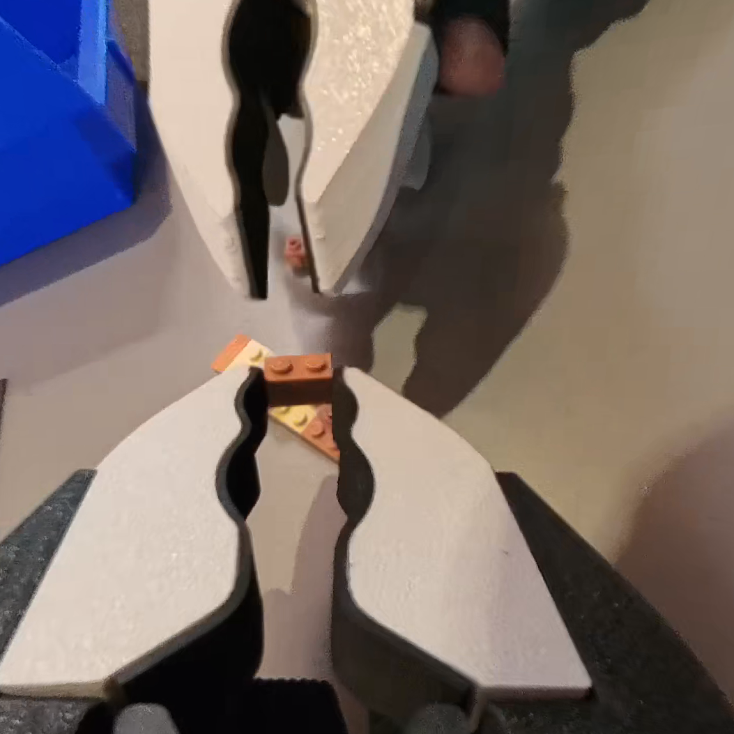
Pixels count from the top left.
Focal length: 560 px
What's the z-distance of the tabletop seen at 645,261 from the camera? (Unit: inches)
That's 7.5 in.
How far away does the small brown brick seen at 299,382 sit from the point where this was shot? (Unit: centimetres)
Somewhere near 13.0 cm.
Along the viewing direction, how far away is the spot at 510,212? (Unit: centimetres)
The spot at 510,212 sits about 21.4 cm away.
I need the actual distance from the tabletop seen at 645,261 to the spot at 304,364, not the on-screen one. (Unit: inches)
Roughly 4.7 in in a straight line.
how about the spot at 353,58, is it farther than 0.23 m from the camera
nope
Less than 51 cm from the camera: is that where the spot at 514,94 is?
yep
